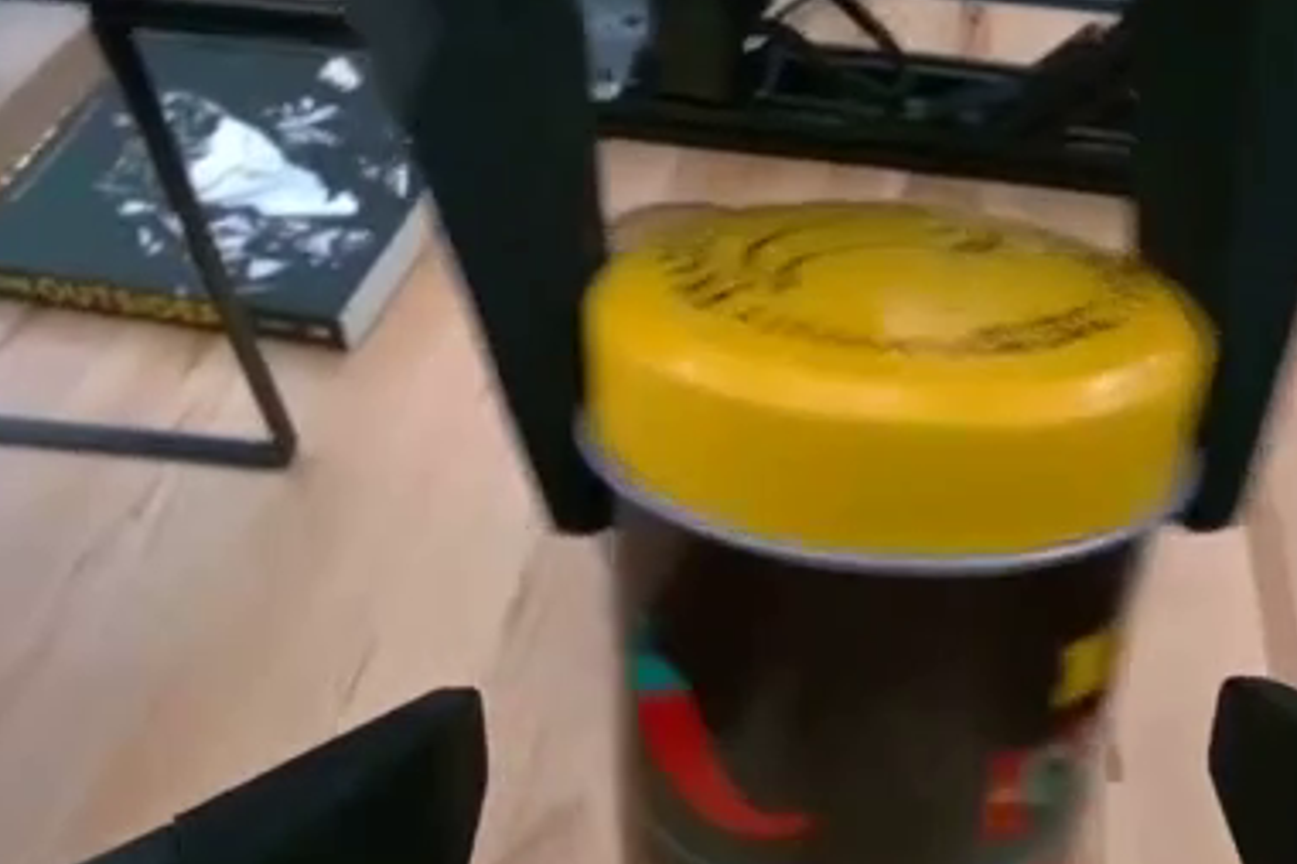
gripper aperture needed for the lid at pixel (895, 380)?
Options: 4cm | 7cm
Answer: 4cm
How far does the camera sit from the lid at pixel (895, 380)?
Options: 7cm | 42cm | 13cm | 23cm
Answer: 7cm
